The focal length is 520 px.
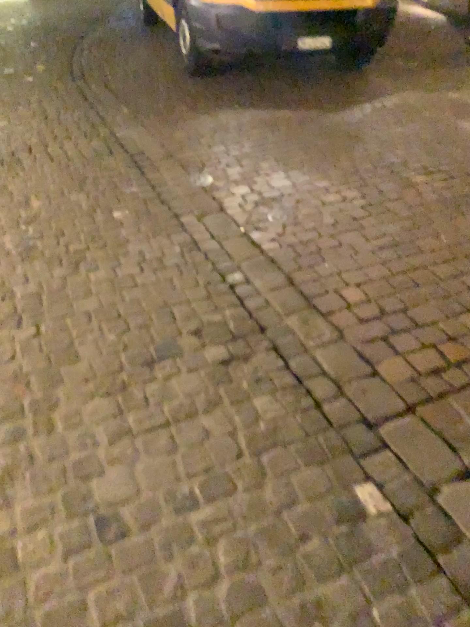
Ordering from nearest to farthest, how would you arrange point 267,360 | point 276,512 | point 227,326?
1. point 276,512
2. point 267,360
3. point 227,326

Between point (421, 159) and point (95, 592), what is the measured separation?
314cm

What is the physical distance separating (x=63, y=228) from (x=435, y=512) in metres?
2.19

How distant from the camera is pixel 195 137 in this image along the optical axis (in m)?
3.93

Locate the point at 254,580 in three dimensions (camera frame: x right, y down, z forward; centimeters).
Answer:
(5, 64, 122)

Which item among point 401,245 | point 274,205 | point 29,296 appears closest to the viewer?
point 29,296

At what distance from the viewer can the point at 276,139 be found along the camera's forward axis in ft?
12.6

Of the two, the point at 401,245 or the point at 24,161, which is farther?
the point at 24,161

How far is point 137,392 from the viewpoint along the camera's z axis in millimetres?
1730

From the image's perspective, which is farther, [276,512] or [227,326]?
[227,326]

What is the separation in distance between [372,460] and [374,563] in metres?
0.31

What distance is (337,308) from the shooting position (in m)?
2.11

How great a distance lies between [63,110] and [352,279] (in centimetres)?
351

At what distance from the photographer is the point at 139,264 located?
2.42 meters

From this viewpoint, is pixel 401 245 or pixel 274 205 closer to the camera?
pixel 401 245

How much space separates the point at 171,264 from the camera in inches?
95.2

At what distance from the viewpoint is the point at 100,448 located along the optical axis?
154cm

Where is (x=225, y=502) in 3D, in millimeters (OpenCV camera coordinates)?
(-23, 519, 1394)

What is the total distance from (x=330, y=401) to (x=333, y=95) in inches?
153

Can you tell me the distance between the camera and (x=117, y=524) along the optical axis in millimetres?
1333

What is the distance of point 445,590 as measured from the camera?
3.96 feet

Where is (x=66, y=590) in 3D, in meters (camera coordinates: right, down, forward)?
(-0.38, 0.65, 1.20)

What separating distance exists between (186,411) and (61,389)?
1.42 ft
